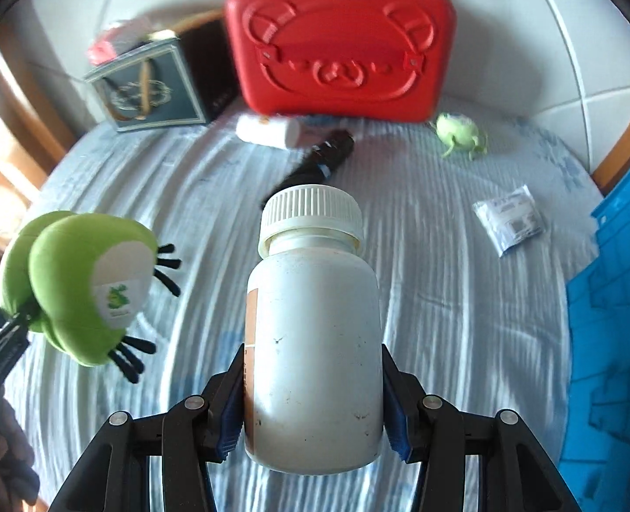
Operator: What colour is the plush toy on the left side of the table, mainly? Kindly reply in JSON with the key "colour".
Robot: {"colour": "green"}
Operator: What depth would a depth sensor at the camera report for the striped bed sheet seen at [450, 309]?
Robot: 251 millimeters.
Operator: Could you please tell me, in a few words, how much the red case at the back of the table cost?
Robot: Can't tell from the photo.
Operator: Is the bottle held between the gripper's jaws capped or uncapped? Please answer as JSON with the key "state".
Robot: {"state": "capped"}
